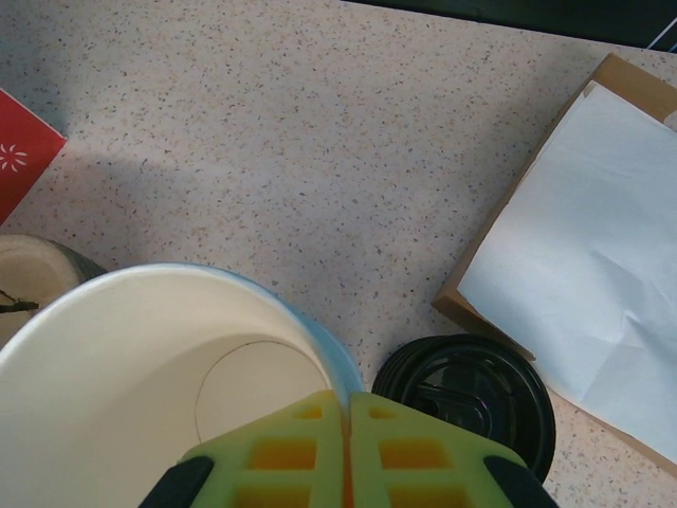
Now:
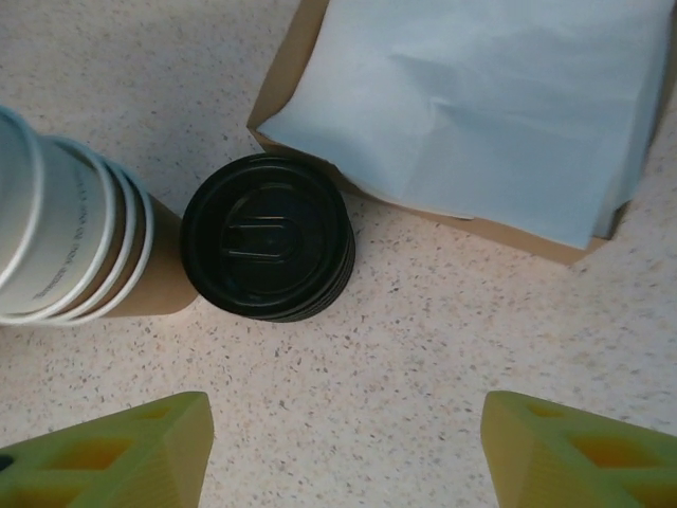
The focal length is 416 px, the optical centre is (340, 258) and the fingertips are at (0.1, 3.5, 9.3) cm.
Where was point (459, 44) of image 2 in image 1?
[652, 262]
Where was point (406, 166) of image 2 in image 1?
[589, 370]
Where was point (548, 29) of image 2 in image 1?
out of view
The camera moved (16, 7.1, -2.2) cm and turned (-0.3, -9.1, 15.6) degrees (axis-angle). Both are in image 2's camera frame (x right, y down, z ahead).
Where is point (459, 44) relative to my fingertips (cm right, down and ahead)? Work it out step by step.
Same point in image 1: (652, 262)
Lens distortion: small
Without the rotation = (652, 262) rotated by (0.3, 9.1, -15.6) degrees = (757, 154)
Disparity in x = 757 - 459 = 298 px
Pixels from centre = 757 - 340 = 417 px
Depth = (focal length × move right - pixels from centre × move ahead) / disparity = (416 × 16 - 417 × (-2.2)) / 298 = (6656 - (-917.4)) / 298 = 7573.4 / 298 = 25.4 cm
Right of the camera ≈ 7.4 cm
Down from the camera ≈ -13.2 cm
From the fingertips = (right, down, depth) - fingertips = (7.4, -13.2, 25.4) - (0.1, 3.5, 9.3) = (7.3, -16.7, 16.1) cm
If I closed now, would that point be between the fingertips? no
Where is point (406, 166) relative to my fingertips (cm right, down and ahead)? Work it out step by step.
Same point in image 1: (589, 370)
Lens distortion: small
Without the rotation = (589, 370) rotated by (0.3, 9.1, -15.6) degrees = (713, 292)
Disparity in x = 713 - 406 = 307 px
Pixels from centre = 713 - 340 = 373 px
Depth = (focal length × move right - pixels from centre × move ahead) / disparity = (416 × 16 - 373 × (-2.2)) / 307 = (6656 - (-820.6)) / 307 = 7476.6 / 307 = 24.4 cm
Right of the camera = (x - centre x) × depth / focal length = (406 - 340) × 24.4 / 416 = 3.9 cm
Down from the camera = (y - centre y) × depth / focal length = (166 - 258) × 24.4 / 416 = -5.4 cm
From the fingertips = (right, down, depth) - fingertips = (3.9, -5.4, 24.4) - (0.1, 3.5, 9.3) = (3.8, -8.9, 15.1) cm
If I closed now, would that point be between the fingertips? no
